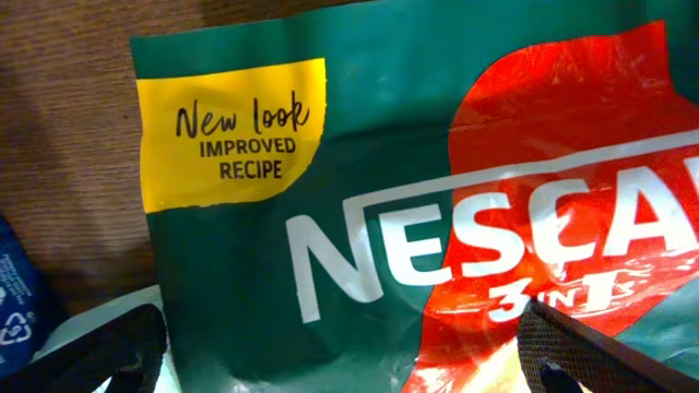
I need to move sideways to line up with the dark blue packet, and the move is 12.1cm left.
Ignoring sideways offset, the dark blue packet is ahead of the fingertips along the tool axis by 3.1cm.
